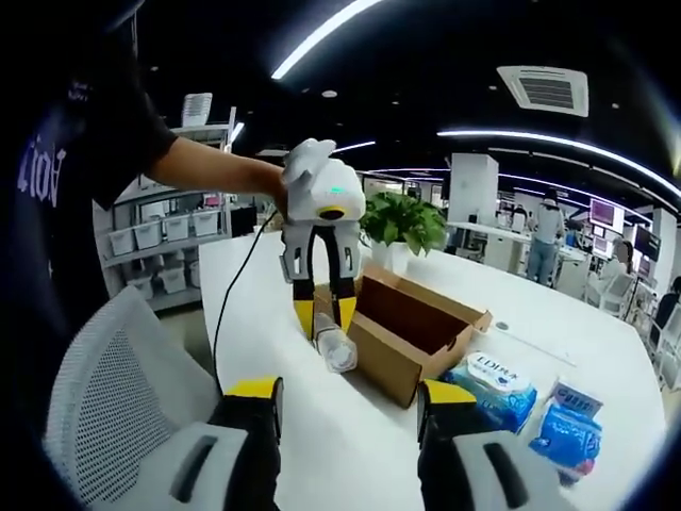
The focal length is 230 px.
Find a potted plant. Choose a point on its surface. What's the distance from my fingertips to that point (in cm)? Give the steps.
Where the fingertips would meet: at (368, 367), depth ≈ 12.8 cm
Potted plant: at (405, 226), depth ≈ 72.6 cm
Forward = object depth - fingertip depth = 72.6 - 12.8 = 59.8 cm
Right of the fingertips ≈ 17.6 cm
Down from the fingertips ≈ -22.1 cm
Straight-line distance = √(forward² + right² + down²) = √(59.8² + 17.6² + (-22.1)²) = 66.1 cm
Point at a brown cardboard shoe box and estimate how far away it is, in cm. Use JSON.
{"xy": [410, 332], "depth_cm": 44.3}
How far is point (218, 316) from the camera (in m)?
0.49
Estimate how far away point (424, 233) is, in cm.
73.7
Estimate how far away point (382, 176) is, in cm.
588.9
